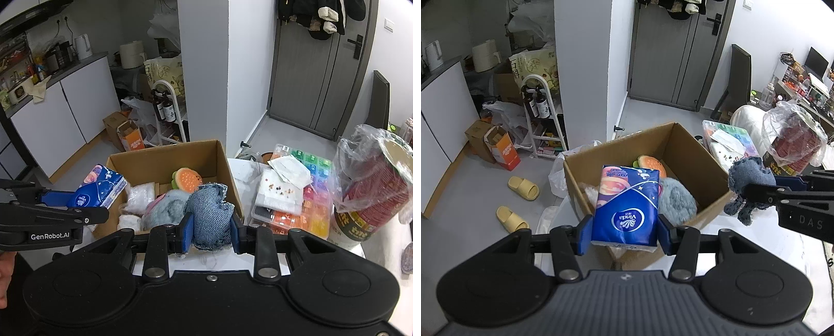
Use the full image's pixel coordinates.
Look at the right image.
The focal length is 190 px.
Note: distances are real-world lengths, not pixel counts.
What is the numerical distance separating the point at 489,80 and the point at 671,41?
1.580 m

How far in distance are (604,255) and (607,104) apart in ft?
2.797

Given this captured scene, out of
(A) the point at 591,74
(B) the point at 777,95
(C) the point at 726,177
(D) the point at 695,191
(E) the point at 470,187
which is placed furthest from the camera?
(B) the point at 777,95

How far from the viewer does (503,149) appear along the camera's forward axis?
3.408 feet

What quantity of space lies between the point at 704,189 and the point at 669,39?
1.569 metres

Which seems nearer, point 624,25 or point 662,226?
point 662,226

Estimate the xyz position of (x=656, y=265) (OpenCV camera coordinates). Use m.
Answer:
(0.047, 0.141, 0.266)

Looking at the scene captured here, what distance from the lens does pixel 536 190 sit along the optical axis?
1.081 meters

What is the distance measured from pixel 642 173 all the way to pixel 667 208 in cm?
9.3

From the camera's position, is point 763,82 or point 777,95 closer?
point 777,95

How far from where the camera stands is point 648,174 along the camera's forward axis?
0.544ft

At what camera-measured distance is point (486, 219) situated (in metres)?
0.951

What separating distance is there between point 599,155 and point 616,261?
0.154 meters

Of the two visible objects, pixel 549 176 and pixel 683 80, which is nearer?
pixel 549 176

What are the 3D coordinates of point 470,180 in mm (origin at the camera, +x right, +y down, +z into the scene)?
(-1161, 54, 1098)

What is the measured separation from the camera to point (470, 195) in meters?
1.030

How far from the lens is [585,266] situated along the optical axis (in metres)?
0.255

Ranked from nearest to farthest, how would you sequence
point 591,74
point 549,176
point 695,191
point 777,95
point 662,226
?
1. point 662,226
2. point 695,191
3. point 591,74
4. point 549,176
5. point 777,95

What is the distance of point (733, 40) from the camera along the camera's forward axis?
1.175 m

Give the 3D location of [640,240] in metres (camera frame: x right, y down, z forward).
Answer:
(0.011, 0.049, 0.134)

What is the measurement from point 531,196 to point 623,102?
112.6cm

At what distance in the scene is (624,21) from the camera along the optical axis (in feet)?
2.773

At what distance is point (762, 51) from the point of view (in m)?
1.139
